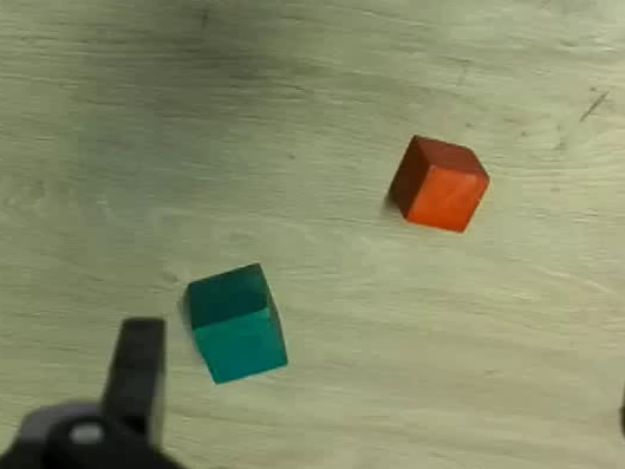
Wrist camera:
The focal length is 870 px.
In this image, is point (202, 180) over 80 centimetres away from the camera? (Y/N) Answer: N.
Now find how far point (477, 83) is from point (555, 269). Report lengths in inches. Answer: 6.4
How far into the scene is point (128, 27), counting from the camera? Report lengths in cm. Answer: 47.5
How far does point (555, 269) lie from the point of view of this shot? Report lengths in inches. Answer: 24.4
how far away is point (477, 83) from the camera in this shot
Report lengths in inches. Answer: 20.7
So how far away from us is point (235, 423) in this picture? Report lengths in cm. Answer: 66.3
